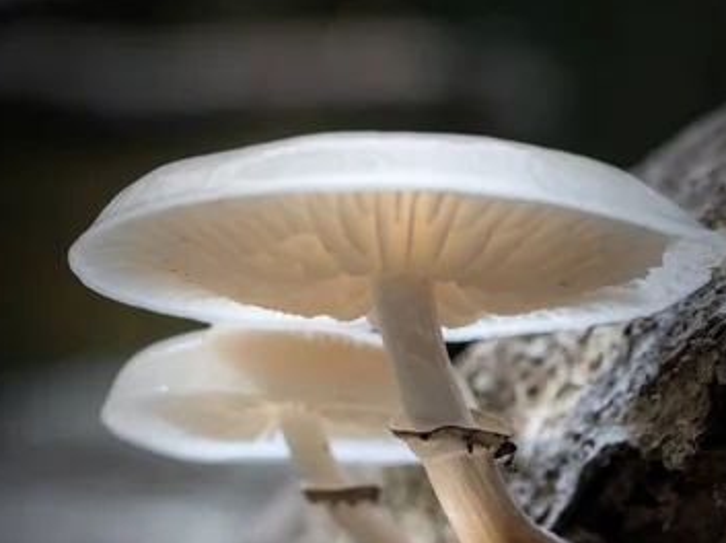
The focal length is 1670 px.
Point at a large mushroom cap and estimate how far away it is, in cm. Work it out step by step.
Position in the image: (397, 227)
Edge pixels: (89, 233), (724, 239)
Size in pixels = √((724 - 89)² + (239 - 233)²) = 635 px
Actual size ≈ 6.0 cm
Distance = focal length · actual size / size in pixels = 1670 · 6.0 / 635 = 15.8 cm
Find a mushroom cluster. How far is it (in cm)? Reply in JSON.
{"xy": [404, 400], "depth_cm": 16.9}
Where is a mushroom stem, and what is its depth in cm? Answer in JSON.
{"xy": [443, 410], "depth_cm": 16.8}
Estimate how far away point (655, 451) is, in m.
0.176
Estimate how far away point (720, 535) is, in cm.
17.1
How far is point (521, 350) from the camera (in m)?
0.217
